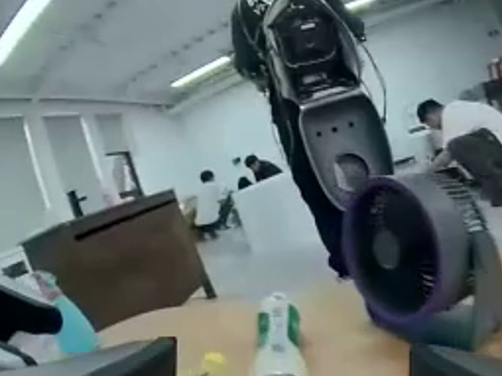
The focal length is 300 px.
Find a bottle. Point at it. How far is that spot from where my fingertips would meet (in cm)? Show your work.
Where the fingertips would meet: at (273, 341), depth ≈ 10.7 cm
Bottle: at (276, 367), depth ≈ 25.2 cm
Ahead = object depth - fingertip depth = 25.2 - 10.7 = 14.5 cm
Right of the fingertips ≈ -0.7 cm
Down from the fingertips ≈ 9.9 cm
Straight-line distance = sqrt(ahead^2 + right^2 + down^2) = sqrt(14.5^2 + (-0.7)^2 + 9.9^2) = 17.6 cm
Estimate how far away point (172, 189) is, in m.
1.78
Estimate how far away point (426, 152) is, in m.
4.82
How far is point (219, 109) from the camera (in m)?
5.13
